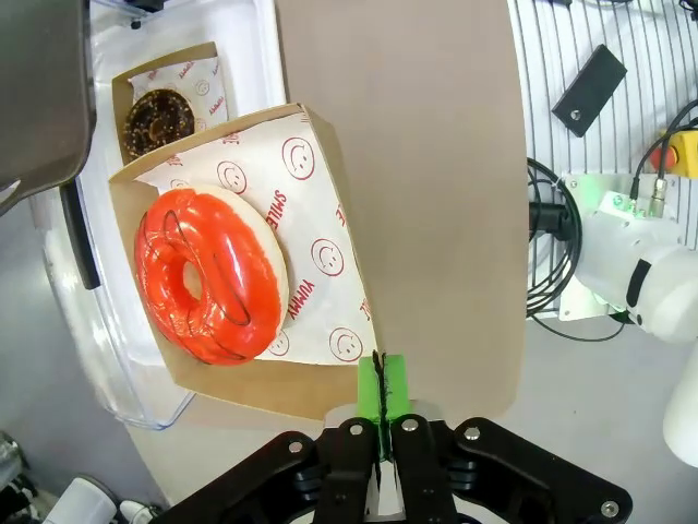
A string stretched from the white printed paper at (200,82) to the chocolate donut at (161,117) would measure 5.7cm.
